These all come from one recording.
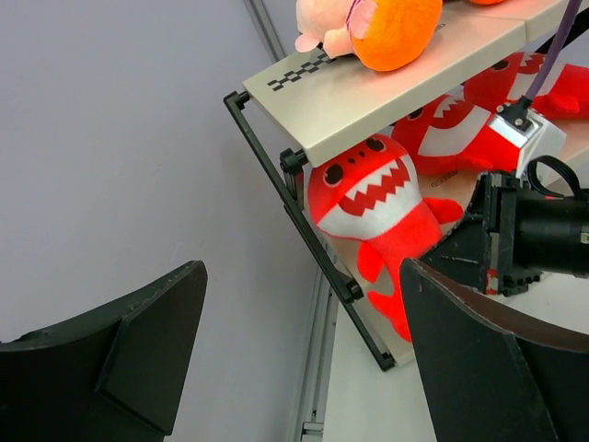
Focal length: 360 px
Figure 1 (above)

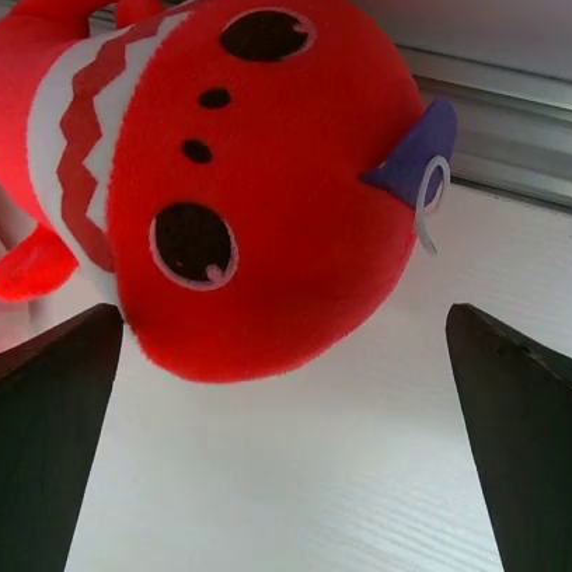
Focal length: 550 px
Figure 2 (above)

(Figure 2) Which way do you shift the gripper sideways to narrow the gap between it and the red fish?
Left
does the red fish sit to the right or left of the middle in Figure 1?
Right
